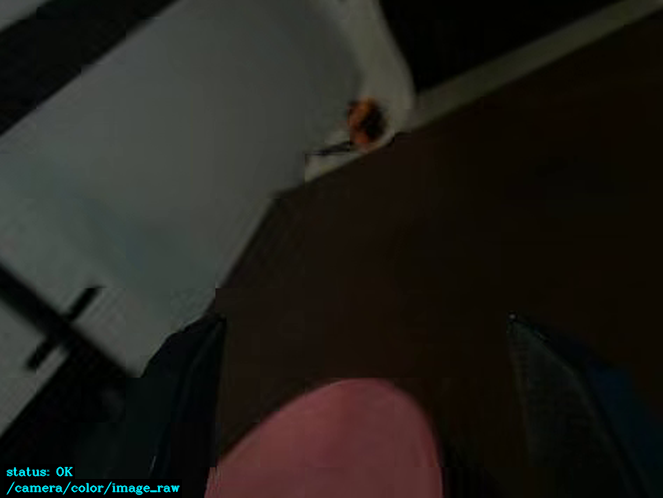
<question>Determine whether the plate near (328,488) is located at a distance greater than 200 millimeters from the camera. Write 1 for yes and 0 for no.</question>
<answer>1</answer>
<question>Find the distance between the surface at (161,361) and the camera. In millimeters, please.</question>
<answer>Depth: 91 millimeters.</answer>
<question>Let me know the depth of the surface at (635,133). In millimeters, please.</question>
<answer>It's 382 millimeters away.</answer>
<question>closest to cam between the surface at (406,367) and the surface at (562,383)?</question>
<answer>The surface at (562,383) is nearer the lens.</answer>
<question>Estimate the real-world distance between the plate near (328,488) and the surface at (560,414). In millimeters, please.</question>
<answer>Around 214 millimeters, point to point.</answer>
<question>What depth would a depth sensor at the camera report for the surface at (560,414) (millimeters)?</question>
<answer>88 millimeters.</answer>
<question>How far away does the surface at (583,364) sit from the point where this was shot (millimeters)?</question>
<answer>The surface at (583,364) sits about 88 millimeters away.</answer>
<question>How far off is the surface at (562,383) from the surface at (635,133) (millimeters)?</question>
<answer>About 351 millimeters, straight-line.</answer>
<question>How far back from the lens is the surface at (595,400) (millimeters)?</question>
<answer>It's roughly 79 millimeters from the lens.</answer>
